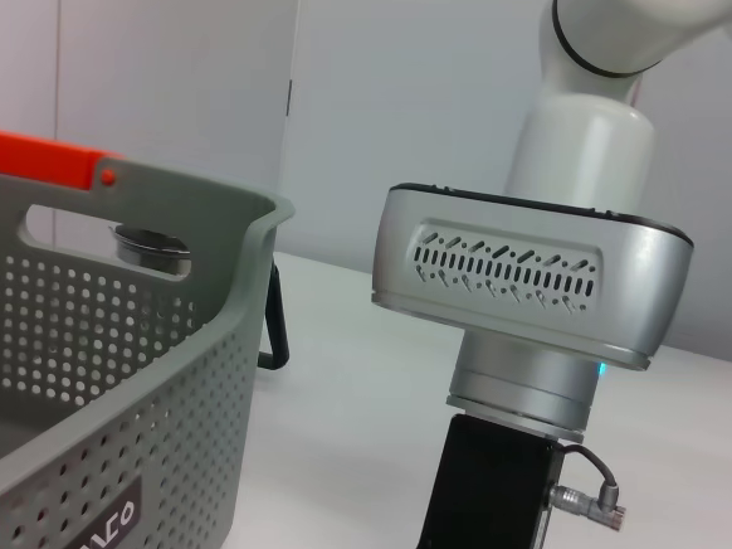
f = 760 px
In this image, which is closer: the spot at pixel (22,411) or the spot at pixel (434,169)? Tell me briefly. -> Looks like the spot at pixel (22,411).
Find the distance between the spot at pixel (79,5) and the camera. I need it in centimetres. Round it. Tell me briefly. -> It's roughly 57 cm from the lens.
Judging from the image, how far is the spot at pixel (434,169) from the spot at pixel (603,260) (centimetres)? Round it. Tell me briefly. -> Estimated: 64 cm.
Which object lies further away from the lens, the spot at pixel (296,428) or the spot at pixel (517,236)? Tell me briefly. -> The spot at pixel (296,428) is deeper.
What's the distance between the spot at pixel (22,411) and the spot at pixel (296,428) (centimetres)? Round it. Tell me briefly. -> Roughly 18 cm.
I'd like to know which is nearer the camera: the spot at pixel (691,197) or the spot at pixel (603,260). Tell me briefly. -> The closer one is the spot at pixel (603,260).
